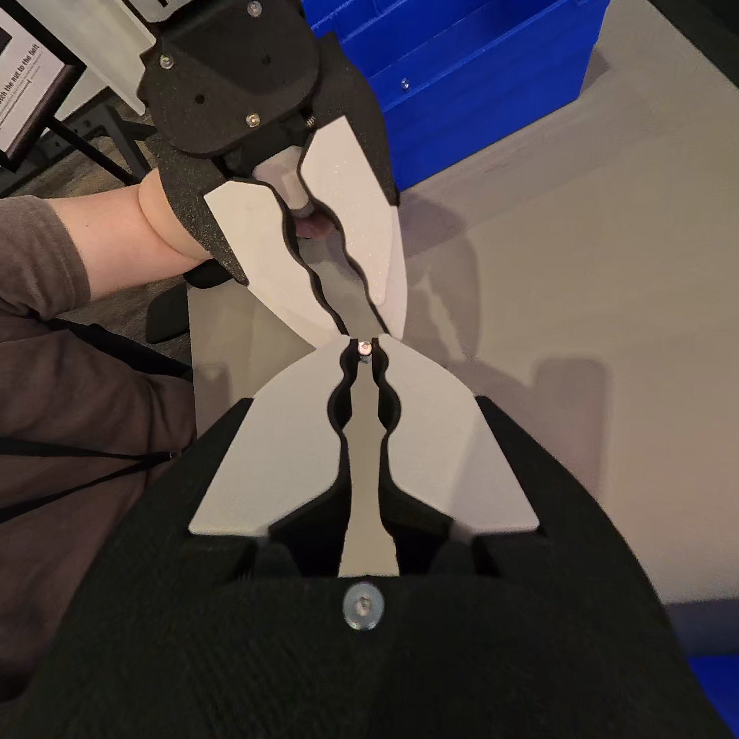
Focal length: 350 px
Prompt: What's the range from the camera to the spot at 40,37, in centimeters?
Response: Roughly 59.7 cm.

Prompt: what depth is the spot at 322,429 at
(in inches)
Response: Roughly 3.4 in.

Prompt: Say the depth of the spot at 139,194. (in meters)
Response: Roughly 0.372 m.

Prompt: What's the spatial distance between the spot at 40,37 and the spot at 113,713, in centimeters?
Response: Roughly 99.2 cm.

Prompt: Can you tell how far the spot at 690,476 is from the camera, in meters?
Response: Roughly 0.235 m.

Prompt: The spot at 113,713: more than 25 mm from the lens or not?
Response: Yes.

